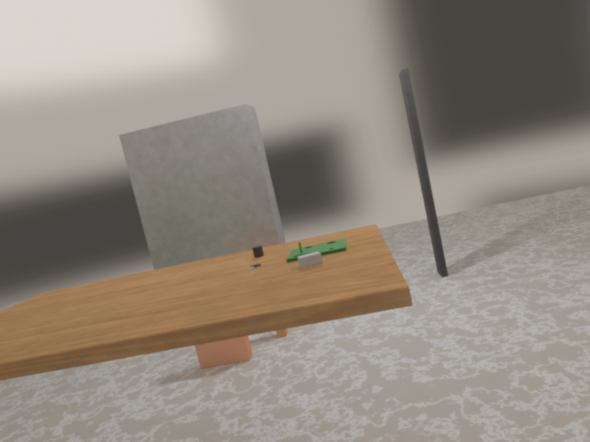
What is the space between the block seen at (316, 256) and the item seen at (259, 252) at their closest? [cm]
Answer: 25 cm
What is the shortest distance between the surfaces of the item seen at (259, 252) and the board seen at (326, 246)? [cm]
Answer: 9 cm
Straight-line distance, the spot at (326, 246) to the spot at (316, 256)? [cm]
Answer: 14 cm
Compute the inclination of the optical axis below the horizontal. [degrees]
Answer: 6 deg
